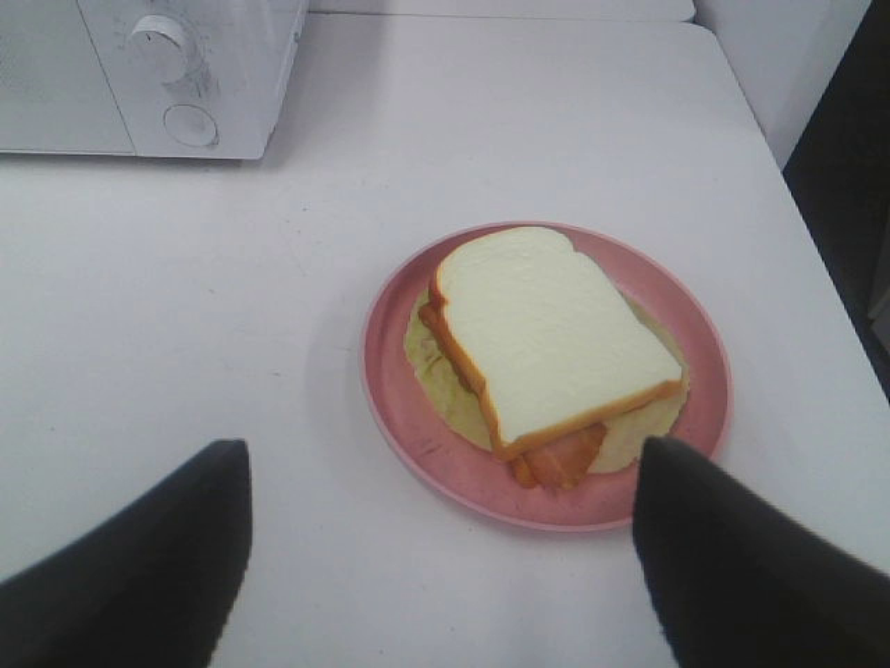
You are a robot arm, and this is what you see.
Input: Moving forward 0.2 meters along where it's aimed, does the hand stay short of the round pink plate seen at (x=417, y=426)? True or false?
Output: True.
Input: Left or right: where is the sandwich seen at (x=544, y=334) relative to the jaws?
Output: Right, that's it.
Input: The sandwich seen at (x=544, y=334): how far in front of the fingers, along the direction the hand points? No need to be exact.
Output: About 24 centimeters, forward only.
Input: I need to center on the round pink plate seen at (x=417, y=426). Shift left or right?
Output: Left, that's it.
